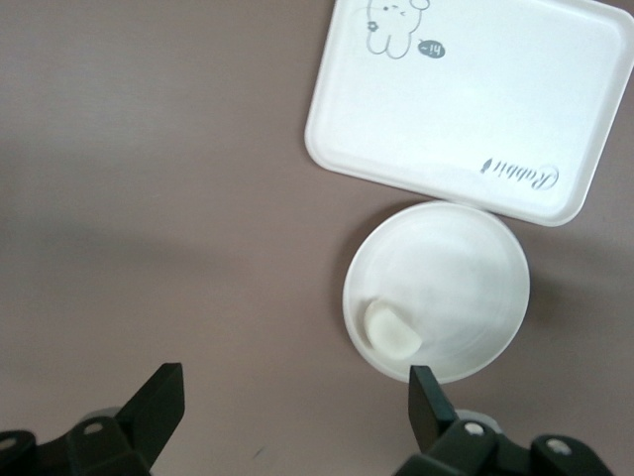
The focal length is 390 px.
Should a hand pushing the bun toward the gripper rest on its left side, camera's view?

No.

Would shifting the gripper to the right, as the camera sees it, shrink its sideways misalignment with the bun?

Yes.

